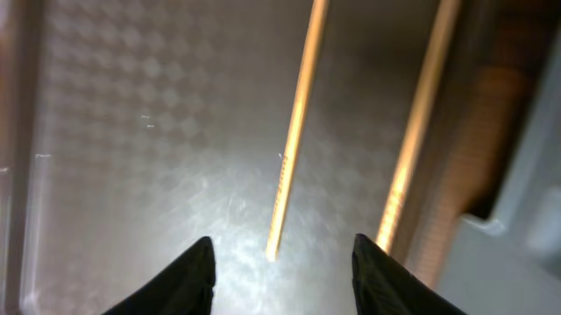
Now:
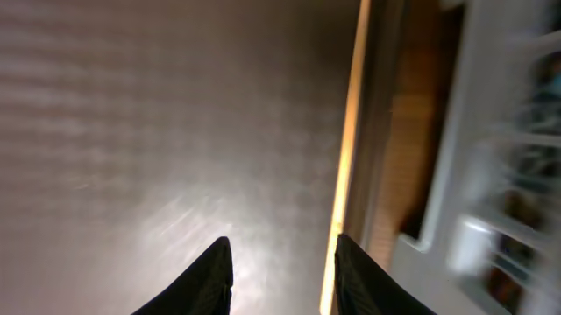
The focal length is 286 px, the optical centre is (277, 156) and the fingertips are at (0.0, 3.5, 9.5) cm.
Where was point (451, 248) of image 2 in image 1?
[535, 230]
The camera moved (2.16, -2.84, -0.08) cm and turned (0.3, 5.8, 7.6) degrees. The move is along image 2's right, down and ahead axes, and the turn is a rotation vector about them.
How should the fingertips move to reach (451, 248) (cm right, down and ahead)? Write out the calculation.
Same point in image 1: (535, 230)
Lens distortion: small
Without the rotation = (535, 230) rotated by (-0.3, -5.8, -7.6) degrees = (494, 195)
Parallax in y = 195 - 248 = -53 px
Pixels from centre = 195 - 156 = 39 px
Depth = (focal length * move down - pixels from centre * move ahead) / parallax = (286 * (-2.84) - 39 * (-0.08)) / (-53) = (-812.24 - (-3.12)) / (-53) = -809.12 / (-53) = 15.3 cm
Right of the camera = (x - centre x) * depth / focal length = (451 - 277) * 15.3 / 286 = 9.3 cm
Down from the camera = (y - centre y) * depth / focal length = (248 - 156) * 15.3 / 286 = 4.9 cm
Offset = (right, down, depth) - fingertips = (9.3, 4.9, 15.3) - (0.0, 3.5, 9.5) = (9.3, 1.4, 5.8) cm
Between the fingers? no
